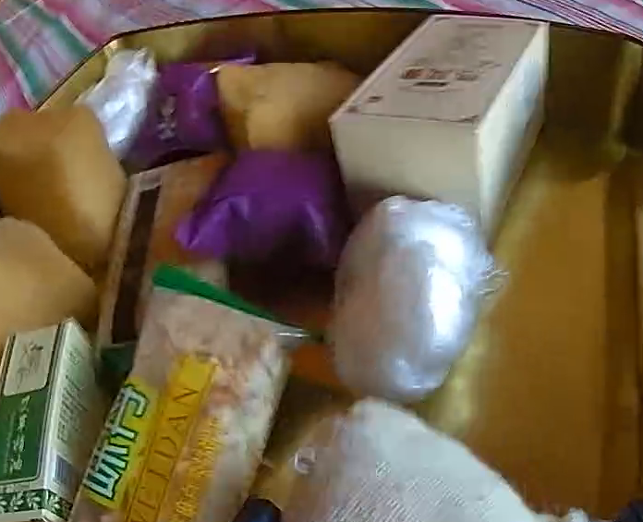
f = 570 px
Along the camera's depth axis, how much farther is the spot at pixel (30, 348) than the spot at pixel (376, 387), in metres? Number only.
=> 0.030
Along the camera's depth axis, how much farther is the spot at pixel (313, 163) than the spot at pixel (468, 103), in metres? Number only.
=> 0.034
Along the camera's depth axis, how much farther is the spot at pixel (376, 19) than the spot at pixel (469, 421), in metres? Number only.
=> 0.084
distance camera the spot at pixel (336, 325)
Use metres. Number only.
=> 0.159
